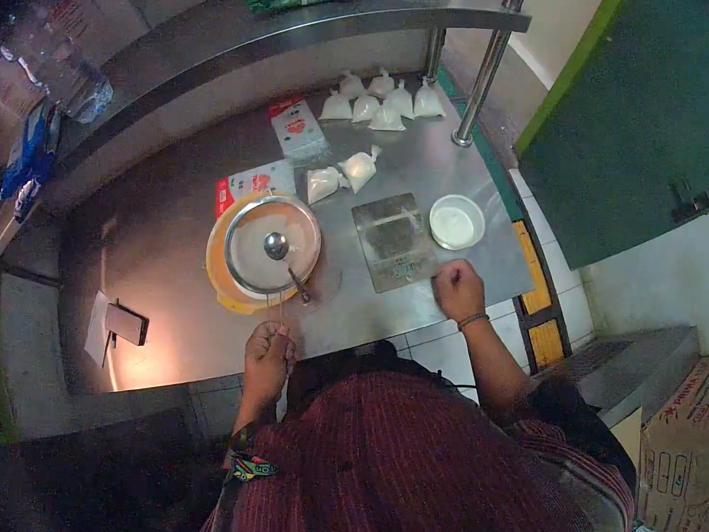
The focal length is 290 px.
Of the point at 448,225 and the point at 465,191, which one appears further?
the point at 465,191

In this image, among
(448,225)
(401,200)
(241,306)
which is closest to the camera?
(241,306)

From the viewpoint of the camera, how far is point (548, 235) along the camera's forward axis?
1.276m

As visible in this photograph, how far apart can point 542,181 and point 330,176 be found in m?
1.258

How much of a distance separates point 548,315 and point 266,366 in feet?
4.523

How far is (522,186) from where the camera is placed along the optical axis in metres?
1.384

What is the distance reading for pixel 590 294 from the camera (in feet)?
3.780

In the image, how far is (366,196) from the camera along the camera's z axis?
625 millimetres

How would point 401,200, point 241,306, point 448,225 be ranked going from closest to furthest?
point 241,306 → point 448,225 → point 401,200

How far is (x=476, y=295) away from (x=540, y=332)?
3.416 ft

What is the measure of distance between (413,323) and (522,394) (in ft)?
0.846

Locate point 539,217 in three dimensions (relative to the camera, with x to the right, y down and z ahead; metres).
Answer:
(0.977, -0.264, 1.321)

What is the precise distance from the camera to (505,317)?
1.310 metres

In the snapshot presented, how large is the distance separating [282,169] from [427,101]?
405mm

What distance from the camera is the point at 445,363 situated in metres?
1.253

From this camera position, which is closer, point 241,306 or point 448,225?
point 241,306

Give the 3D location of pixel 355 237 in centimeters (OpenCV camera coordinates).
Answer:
(0.1, -5.8, 60.0)

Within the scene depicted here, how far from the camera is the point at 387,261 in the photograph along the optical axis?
583 mm

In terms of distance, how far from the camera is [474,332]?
45.3 cm

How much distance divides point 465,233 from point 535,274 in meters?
1.025

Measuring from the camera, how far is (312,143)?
2.199 feet

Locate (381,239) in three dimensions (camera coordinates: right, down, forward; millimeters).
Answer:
(54, -53, 594)
